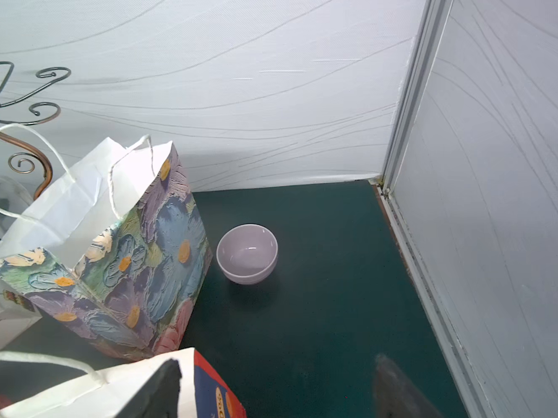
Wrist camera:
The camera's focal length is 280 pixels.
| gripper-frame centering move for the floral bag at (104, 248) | 0.18 meters to the left; 0.08 meters down |
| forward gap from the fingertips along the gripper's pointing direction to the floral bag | 0.19 meters |
